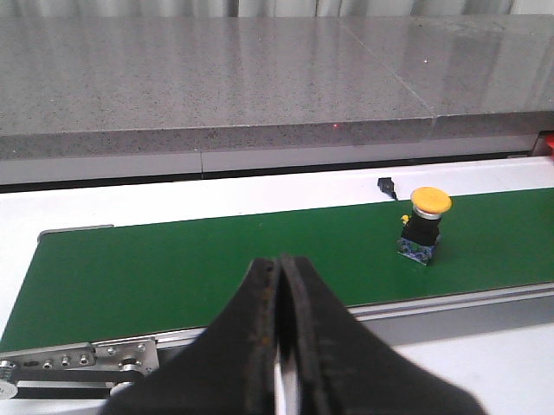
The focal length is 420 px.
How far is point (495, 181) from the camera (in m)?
0.700
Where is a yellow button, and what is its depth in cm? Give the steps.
Location: (429, 199)
Edges: (411, 200), (450, 200)
Size in the image = 450 − 411 = 39 px
True size ≈ 3.7 cm
Depth = focal length × true size / size in the image = 420 × 3.7 / 39 = 39.8 cm
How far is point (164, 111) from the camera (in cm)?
65.8
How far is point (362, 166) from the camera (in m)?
0.722
